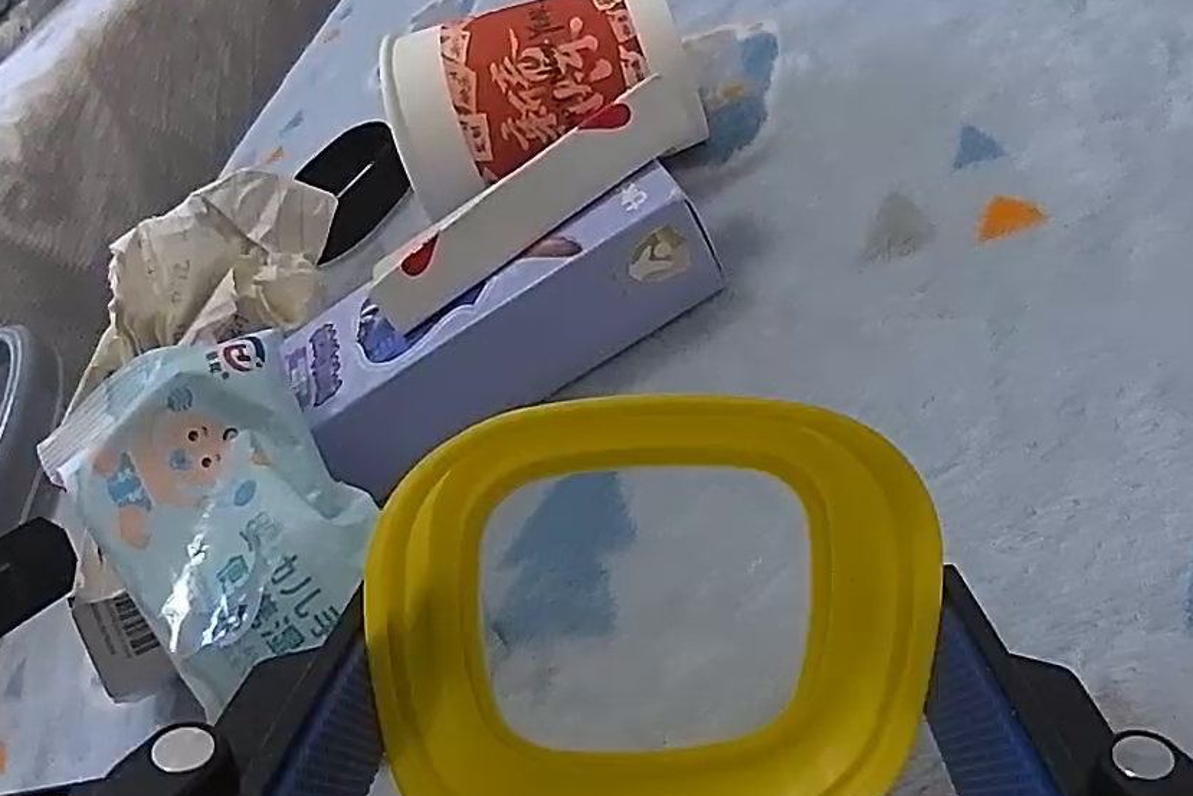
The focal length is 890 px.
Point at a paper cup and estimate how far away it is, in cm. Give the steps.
Location: (484, 92)
Edges: (393, 134), (682, 50)
Apparent size = √((682 - 393)² + (134 - 50)²) = 301 px
Physical size ≈ 8.1 cm
Distance = focal length · physical size / apparent size = 890 · 8.1 / 301 = 24.0 cm
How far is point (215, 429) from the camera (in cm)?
18.1
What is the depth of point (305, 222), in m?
0.255
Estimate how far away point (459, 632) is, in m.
0.100
